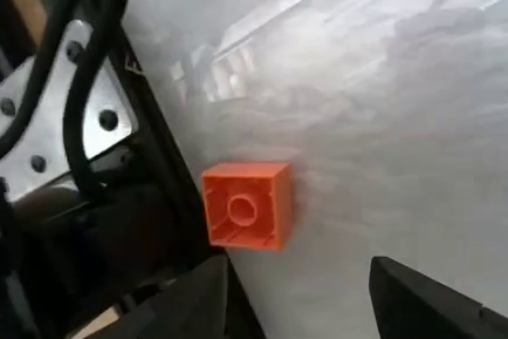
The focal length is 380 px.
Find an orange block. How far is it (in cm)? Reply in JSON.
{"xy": [247, 204], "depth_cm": 16.4}
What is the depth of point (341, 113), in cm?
15.3
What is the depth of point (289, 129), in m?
0.163
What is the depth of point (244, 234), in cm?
16.7
